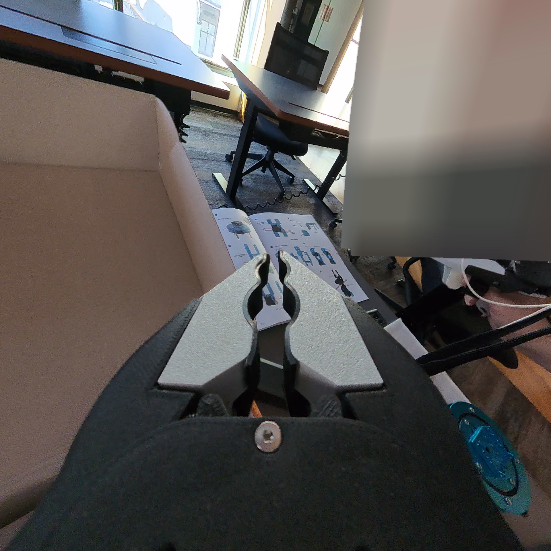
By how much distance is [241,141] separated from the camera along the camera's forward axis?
1.52m

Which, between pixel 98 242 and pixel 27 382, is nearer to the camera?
pixel 27 382

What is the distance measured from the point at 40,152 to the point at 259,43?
3.17 m

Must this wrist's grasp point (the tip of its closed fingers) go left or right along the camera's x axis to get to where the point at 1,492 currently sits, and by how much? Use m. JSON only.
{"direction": "left", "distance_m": 0.175}

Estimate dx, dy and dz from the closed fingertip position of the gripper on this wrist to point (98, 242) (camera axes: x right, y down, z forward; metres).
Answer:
(-0.181, -0.019, 0.085)

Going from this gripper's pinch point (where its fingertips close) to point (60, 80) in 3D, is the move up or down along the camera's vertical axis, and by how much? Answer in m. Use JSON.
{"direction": "up", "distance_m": 0.170}

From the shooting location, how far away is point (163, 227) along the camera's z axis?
27.9 cm

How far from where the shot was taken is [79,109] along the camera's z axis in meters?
0.23

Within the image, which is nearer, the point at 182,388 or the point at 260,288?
the point at 182,388

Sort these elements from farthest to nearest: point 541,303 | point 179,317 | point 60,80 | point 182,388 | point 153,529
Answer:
point 541,303, point 60,80, point 179,317, point 182,388, point 153,529

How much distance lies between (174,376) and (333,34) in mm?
3660

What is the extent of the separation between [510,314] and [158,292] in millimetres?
456

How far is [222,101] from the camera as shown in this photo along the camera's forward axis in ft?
9.25

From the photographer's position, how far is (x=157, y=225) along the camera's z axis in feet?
0.90

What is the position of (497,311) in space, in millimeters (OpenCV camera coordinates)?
(318, 52, 331)

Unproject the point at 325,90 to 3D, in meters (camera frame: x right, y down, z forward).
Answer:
(0.634, -2.354, 2.942)

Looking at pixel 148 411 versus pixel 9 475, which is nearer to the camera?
pixel 148 411

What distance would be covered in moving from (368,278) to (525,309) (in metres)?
1.61

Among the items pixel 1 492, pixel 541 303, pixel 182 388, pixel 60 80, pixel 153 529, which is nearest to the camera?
pixel 153 529

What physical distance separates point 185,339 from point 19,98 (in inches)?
11.96

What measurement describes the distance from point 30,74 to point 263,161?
1.98 metres

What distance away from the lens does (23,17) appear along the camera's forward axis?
0.66 m

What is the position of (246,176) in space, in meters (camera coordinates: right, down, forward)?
(-0.266, -0.914, 2.132)

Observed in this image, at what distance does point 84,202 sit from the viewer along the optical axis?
0.25 metres

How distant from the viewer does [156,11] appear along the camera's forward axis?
2.20 metres

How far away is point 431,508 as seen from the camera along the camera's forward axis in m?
0.04

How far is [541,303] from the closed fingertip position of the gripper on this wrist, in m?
0.38
